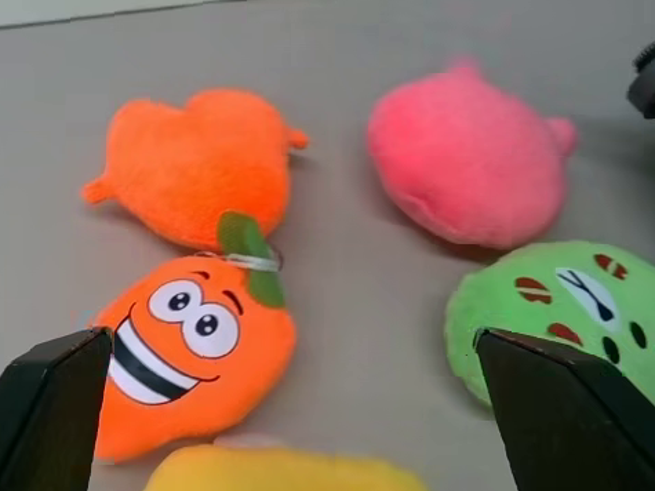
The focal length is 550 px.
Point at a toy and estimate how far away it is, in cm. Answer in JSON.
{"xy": [469, 159], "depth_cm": 24.1}
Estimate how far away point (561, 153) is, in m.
0.258
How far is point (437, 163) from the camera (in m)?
0.245
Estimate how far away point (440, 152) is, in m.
0.244
